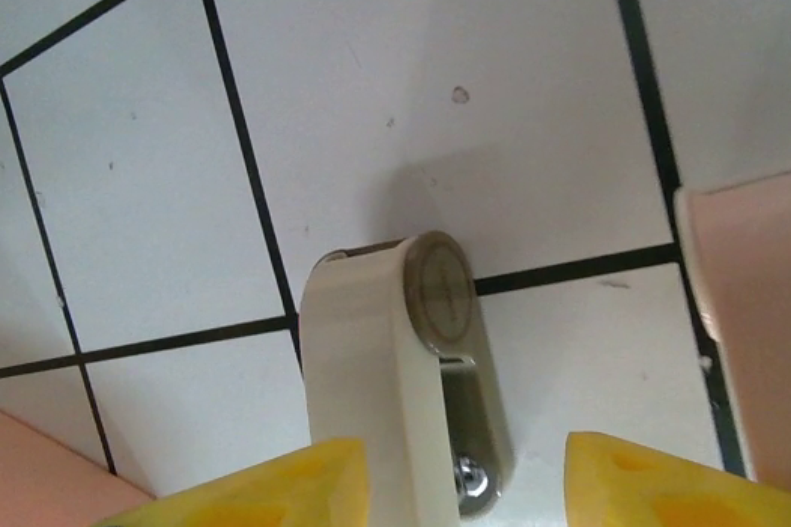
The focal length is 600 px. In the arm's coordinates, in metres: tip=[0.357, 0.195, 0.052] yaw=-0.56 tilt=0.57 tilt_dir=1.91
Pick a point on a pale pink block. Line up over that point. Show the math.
Pale pink block: at (38, 494)
Spot straight below the gripper: (546, 385)
Error right in the image ~ -0.158 m
Error up in the image ~ -0.051 m
Image right, in the arm's axes = (cos(yaw), sin(yaw)) = (cos(-0.56), sin(-0.56)) = (0.847, -0.531)
Image up, in the arm's axes = (-sin(yaw), cos(yaw)) = (0.531, 0.847)
Move = error right * image right + error up * image up = -0.158 * (0.847, -0.531) + (-0.051) * (0.531, 0.847) = (-0.161, 0.041) m
Goal = tip + move = (0.357, 0.195) + (-0.161, 0.041) = (0.196, 0.236) m
Length of the move = sqrt((-0.161)**2 + 0.041**2) = 0.166 m
Lined up already (within 0.02 m)? 0.166 >= 0.02, so no
